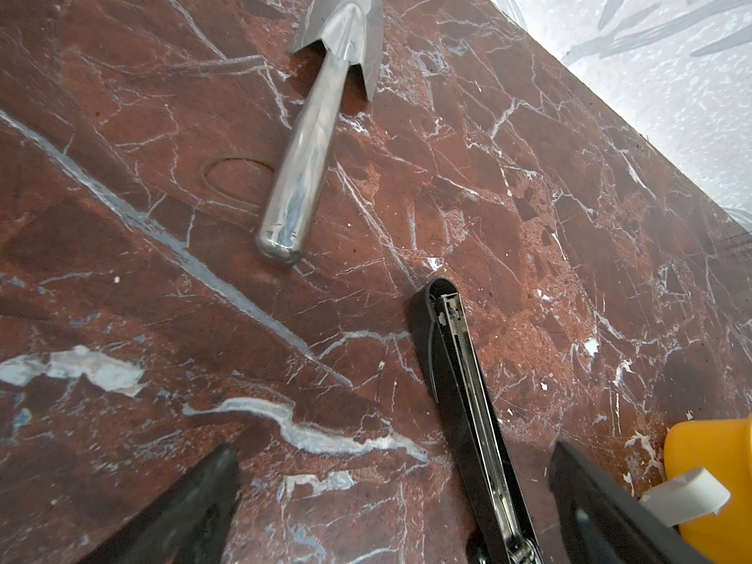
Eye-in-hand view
Is it true that the marble at 133,345 is closer to the camera than the trowel at 340,22? yes
Which side of the marble at 133,345 needs a block so the trowel at 340,22 can't slide sideways into it, right or left, from the camera's view? right
Pulled directly away from the camera, would the marble at 133,345 lead the way ahead of the trowel at 340,22? no
To swap the places of the marble at 133,345 and the trowel at 340,22, which way in the image must the marble at 133,345 move, right or left? right
